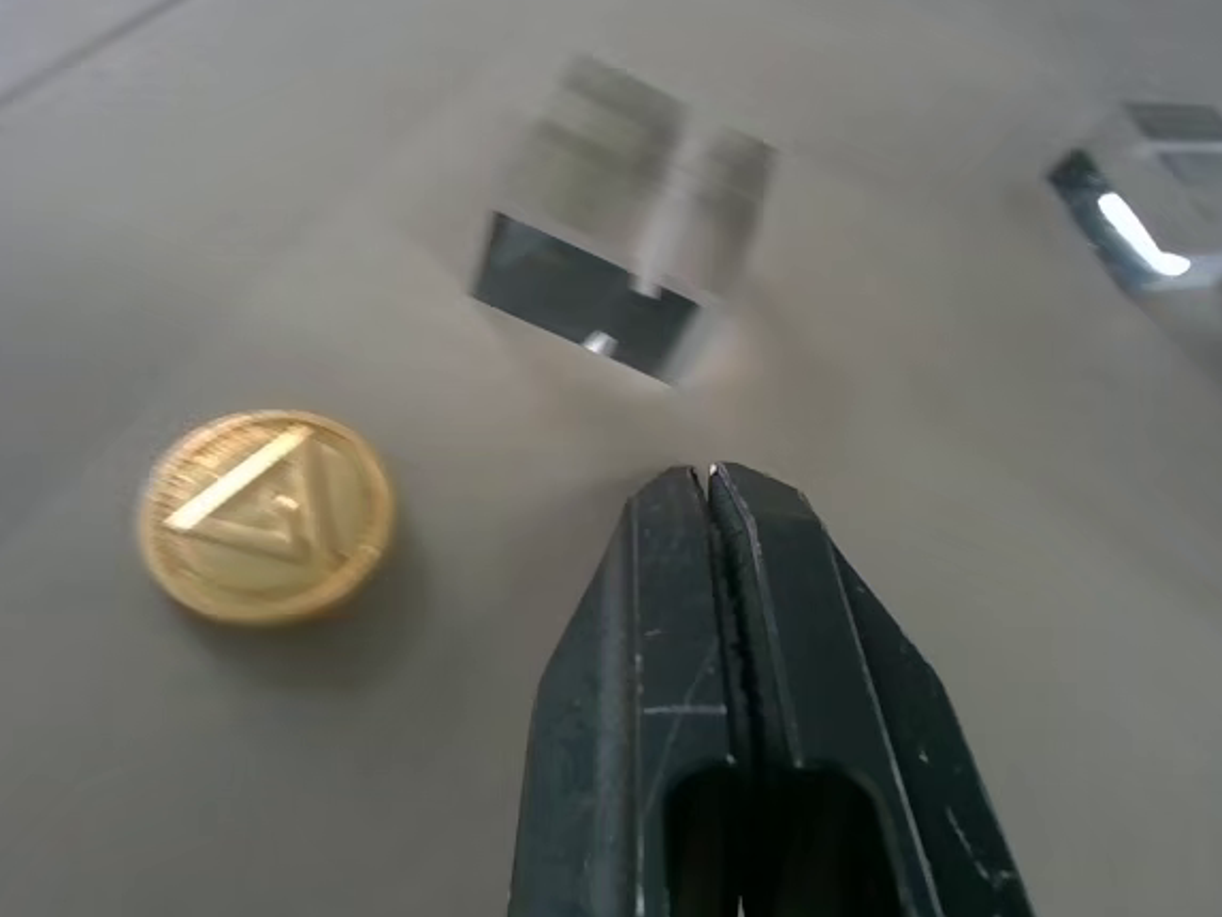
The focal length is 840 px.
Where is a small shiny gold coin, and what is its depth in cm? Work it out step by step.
Location: (269, 506)
Edges: (139, 519), (391, 519)
Apparent size = 391 - 139 = 252 px
Actual size ~ 2.8 cm
Distance = focal length * actual size / apparent size = 840 * 2.8 / 252 = 9.3 cm
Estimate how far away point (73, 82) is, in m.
0.131
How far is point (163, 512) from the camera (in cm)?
9.3
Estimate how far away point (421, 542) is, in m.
0.104
